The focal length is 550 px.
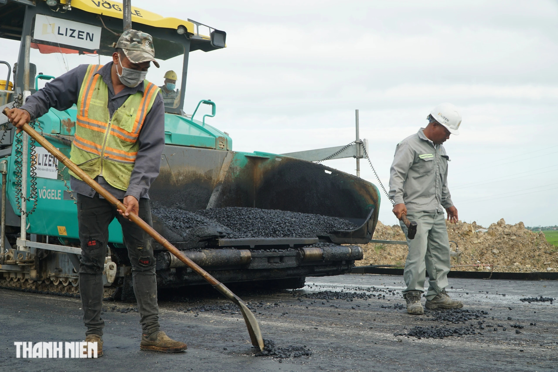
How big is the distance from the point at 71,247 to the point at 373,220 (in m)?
3.53

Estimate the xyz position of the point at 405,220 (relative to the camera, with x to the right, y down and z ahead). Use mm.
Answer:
(1170, 323, 5086)

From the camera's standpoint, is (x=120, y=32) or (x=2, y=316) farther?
(x=120, y=32)

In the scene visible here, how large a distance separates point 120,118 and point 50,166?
2600 millimetres

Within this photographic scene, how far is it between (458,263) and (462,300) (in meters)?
5.02

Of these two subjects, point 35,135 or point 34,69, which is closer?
point 35,135

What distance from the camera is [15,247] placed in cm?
649

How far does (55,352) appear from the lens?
327 centimetres

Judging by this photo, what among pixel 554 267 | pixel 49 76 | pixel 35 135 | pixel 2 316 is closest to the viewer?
pixel 35 135

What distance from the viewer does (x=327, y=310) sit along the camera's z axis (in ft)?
16.9

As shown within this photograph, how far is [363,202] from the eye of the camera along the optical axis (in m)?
6.98

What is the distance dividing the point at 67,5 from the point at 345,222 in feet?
13.5

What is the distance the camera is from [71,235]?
18.1ft

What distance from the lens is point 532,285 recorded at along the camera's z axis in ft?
25.0

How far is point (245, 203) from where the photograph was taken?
7.21 meters

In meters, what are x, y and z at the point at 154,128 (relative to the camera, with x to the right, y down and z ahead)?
(-0.78, -0.36, 3.45)

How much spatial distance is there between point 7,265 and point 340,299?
3961mm

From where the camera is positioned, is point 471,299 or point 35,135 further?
point 471,299

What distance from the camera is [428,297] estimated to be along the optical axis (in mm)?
5250

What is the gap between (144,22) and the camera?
690 centimetres

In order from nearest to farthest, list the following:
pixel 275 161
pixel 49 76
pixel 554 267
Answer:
pixel 49 76
pixel 275 161
pixel 554 267

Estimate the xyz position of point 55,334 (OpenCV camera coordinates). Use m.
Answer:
(-1.51, 1.01, 3.73)

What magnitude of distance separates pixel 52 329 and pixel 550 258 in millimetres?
10202
